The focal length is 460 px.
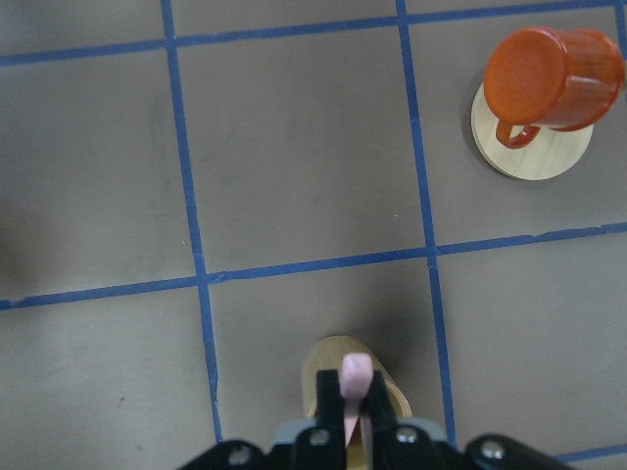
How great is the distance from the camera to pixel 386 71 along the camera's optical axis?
0.467 metres

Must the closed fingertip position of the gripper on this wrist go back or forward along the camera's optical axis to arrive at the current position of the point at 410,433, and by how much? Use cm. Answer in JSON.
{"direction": "back", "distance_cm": 4.7}

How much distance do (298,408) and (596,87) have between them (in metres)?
0.388

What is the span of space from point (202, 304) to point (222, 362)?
0.208ft

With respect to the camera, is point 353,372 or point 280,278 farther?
point 280,278

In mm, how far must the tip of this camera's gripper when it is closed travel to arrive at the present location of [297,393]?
326

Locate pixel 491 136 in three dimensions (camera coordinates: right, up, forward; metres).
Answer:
(0.178, 0.100, 0.462)

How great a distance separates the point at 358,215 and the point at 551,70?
0.217 metres

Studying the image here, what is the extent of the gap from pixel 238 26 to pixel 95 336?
342 mm

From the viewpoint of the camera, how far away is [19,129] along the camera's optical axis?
0.448 meters

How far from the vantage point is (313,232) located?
0.466 m

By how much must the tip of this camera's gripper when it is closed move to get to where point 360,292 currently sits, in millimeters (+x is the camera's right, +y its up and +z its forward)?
(34, -1, 309)

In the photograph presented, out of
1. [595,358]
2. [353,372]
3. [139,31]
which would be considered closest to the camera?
[353,372]

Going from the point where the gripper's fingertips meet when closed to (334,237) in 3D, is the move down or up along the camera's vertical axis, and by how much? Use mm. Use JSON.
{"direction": "up", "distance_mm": 55}

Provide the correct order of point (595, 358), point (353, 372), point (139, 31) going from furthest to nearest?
1. point (595, 358)
2. point (139, 31)
3. point (353, 372)

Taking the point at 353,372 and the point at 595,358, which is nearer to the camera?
the point at 353,372

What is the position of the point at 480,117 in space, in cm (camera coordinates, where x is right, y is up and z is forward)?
(16.7, 12.0, 46.1)

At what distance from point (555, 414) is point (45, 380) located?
528mm

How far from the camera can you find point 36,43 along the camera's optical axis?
447 mm

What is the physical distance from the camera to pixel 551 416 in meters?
0.483

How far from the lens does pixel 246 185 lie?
0.461 metres

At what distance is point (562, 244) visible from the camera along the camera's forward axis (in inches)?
18.91

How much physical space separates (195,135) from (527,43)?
0.305 metres

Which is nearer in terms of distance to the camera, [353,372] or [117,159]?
[353,372]

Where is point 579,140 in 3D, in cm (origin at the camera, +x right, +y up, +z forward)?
(27.1, 9.7, 46.7)

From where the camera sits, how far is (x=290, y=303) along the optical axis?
0.466 meters

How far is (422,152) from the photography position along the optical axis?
471 millimetres
